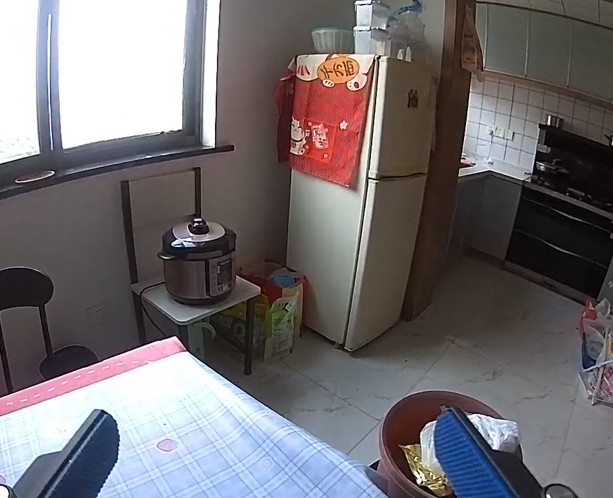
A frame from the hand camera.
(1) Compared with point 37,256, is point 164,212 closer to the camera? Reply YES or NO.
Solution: NO
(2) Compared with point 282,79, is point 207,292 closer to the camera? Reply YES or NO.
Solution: YES
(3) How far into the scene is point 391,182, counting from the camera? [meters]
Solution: The distance between the camera and point 391,182 comes out to 1.65 meters.
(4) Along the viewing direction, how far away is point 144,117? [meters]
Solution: Along the camera's viewing axis, point 144,117 is 1.55 meters out.
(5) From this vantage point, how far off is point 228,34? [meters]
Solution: The camera sees point 228,34 at a depth of 1.54 meters.
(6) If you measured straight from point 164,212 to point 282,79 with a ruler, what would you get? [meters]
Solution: The estimated distance from point 282,79 to point 164,212 is 0.80 meters.
